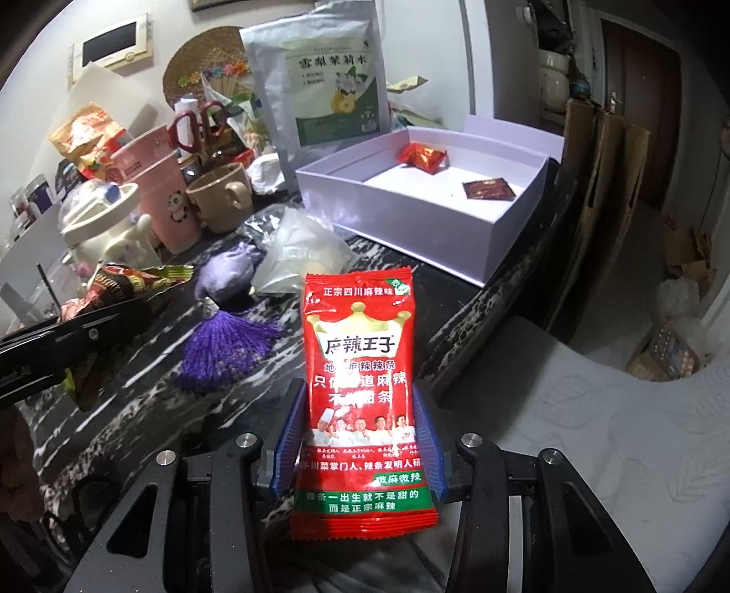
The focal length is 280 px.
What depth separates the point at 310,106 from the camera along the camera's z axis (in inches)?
11.65

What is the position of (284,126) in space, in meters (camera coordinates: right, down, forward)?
(-0.100, -0.247, 0.307)

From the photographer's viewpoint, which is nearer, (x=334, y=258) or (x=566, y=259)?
(x=334, y=258)

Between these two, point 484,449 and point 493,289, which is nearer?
point 484,449

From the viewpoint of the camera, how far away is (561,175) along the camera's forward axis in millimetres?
354

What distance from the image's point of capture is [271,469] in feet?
0.218

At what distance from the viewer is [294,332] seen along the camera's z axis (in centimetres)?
20.5

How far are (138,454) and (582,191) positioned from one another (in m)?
0.840

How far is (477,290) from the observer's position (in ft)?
0.670

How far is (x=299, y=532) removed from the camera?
0.077 meters

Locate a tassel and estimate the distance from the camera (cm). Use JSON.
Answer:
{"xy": [233, 319], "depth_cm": 21.5}

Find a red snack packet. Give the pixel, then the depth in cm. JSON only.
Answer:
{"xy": [361, 383], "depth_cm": 11.3}

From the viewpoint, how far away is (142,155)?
0.218 metres

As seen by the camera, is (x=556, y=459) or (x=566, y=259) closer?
(x=556, y=459)

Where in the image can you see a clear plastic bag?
[297,255]

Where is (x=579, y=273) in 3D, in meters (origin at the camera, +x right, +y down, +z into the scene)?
(0.663, -0.116, 0.651)

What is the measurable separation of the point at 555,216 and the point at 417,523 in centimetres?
35.4

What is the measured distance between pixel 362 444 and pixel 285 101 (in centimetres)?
38.4

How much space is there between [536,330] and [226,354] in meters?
0.526

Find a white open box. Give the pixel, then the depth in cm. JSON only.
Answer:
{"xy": [437, 214], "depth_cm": 19.1}

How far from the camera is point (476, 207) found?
0.918 ft
